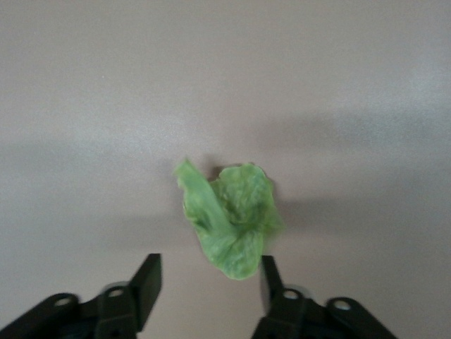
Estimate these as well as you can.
side offset from the jaws to the green lettuce: Right by 0.013 m.
the green lettuce offset from the fingertips along pointing direction: 0.110 m.
the green lettuce up/down from approach axis (gripper frame): Up by 0.014 m.
